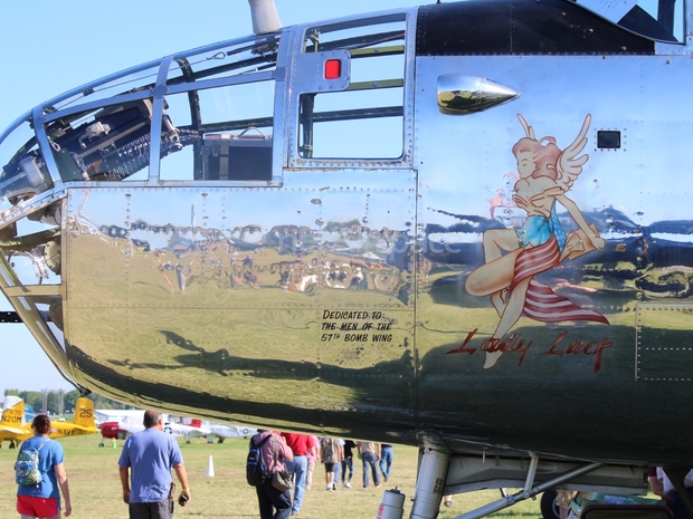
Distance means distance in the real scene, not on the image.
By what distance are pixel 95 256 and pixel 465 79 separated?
91.5 inches

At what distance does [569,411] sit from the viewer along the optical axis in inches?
239

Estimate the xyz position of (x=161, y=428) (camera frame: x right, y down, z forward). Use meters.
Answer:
(-2.24, 2.05, 13.44)

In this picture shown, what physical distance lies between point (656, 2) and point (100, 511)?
18415 millimetres

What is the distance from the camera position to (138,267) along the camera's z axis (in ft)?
20.5

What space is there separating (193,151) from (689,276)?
2.96 meters

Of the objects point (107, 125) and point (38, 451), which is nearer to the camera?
point (107, 125)

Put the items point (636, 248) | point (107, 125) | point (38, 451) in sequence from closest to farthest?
point (636, 248)
point (107, 125)
point (38, 451)

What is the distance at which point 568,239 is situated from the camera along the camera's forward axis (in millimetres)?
5873

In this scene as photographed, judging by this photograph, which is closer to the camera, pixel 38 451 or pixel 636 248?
pixel 636 248

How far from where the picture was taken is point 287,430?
675cm

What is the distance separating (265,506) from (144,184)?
10.4m

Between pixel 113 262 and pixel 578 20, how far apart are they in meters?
2.99

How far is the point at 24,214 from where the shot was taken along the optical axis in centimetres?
662

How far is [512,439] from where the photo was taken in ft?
20.9

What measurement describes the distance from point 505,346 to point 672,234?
106 centimetres

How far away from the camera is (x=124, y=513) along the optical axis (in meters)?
21.6

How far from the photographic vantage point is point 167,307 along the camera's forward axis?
625cm

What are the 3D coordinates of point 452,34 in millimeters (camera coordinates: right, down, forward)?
(608, -1299, 6302)

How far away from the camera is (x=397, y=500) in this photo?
673 cm

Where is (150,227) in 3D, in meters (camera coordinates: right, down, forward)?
(-1.12, -0.19, 6.30)

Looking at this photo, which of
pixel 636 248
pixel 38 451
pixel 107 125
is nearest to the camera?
pixel 636 248

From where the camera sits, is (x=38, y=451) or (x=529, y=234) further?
(x=38, y=451)
